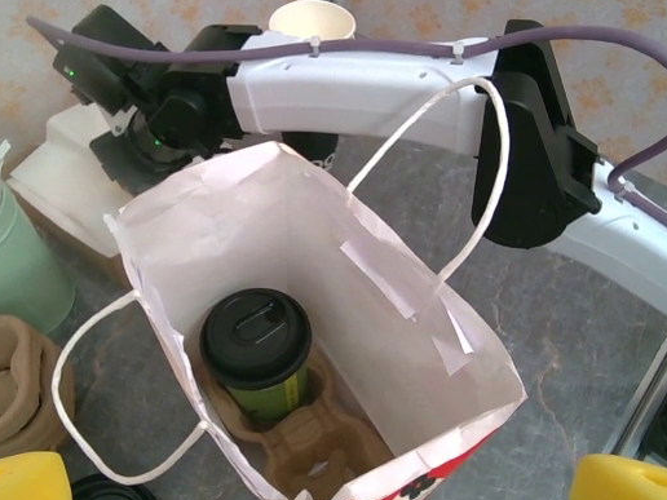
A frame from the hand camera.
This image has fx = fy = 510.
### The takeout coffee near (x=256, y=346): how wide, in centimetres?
8.3 cm

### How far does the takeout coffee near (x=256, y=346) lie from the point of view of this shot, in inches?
15.2 in

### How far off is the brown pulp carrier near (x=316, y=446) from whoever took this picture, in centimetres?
44.0 cm

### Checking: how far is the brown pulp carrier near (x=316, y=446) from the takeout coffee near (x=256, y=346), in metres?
0.117 m

